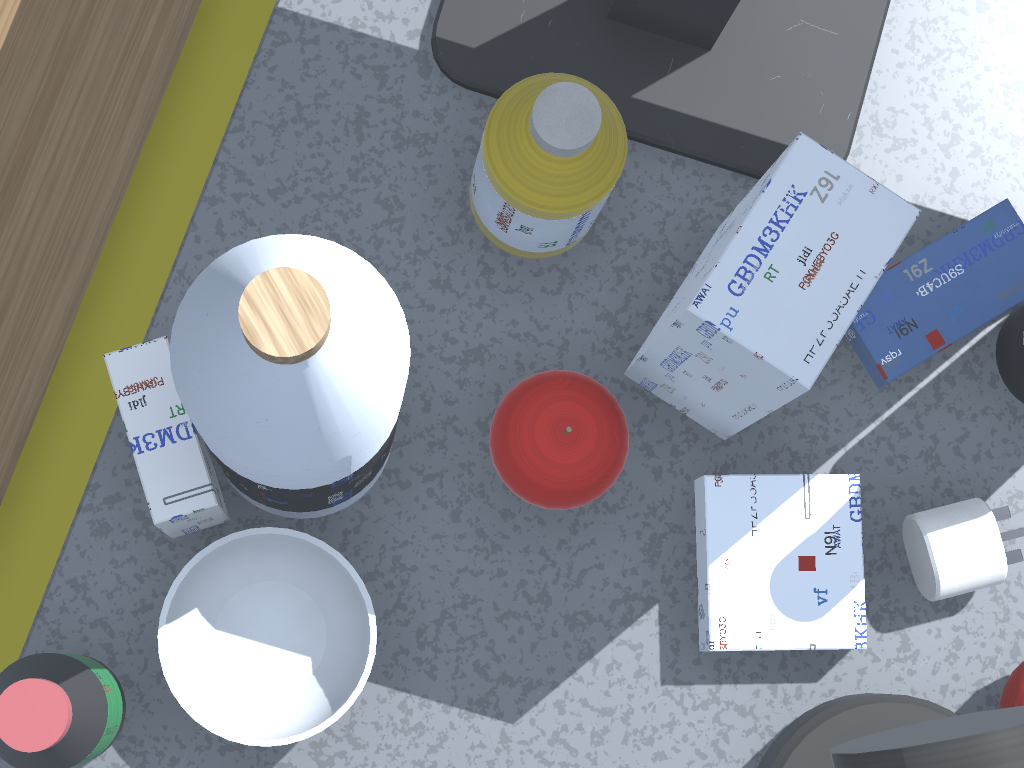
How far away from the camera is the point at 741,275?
0.778 metres

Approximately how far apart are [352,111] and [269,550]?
0.224 meters

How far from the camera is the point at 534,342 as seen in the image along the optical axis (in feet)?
3.106

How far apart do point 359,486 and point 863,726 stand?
264 mm

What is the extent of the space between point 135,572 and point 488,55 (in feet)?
1.011

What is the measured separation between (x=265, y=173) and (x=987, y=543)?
0.395m

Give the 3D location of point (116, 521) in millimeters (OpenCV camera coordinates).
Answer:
(-190, 66, 916)

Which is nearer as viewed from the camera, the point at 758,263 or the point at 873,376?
the point at 758,263

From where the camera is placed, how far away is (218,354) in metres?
0.663

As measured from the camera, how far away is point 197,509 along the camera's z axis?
0.828m

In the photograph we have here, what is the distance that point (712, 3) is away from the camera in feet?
2.974

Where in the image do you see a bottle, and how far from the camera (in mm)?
[293,371], 647 mm

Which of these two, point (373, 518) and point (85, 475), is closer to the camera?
point (373, 518)

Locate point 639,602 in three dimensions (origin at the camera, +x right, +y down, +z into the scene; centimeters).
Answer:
(6.2, 10.7, 93.3)

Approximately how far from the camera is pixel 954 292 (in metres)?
0.948

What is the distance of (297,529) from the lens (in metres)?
0.923

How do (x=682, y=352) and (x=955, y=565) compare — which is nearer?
(x=682, y=352)

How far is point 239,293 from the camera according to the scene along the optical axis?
2.163 feet
